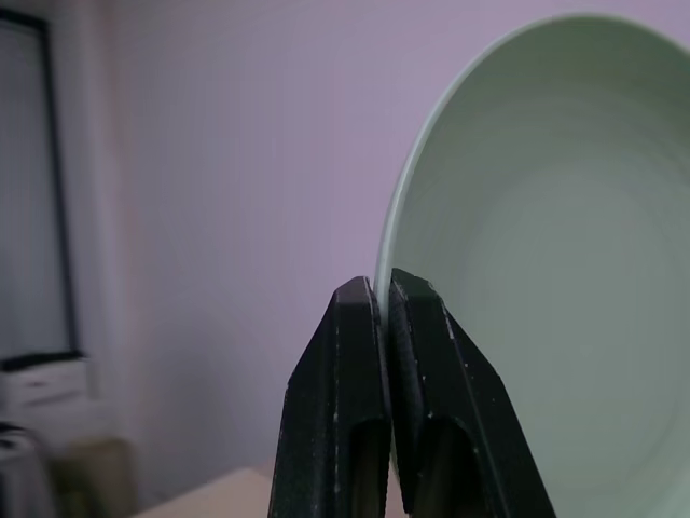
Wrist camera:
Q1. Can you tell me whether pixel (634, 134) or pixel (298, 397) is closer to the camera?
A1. Pixel (298, 397)

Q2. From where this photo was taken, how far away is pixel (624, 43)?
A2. 4.9 inches

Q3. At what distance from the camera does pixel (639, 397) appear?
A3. 5.5 inches

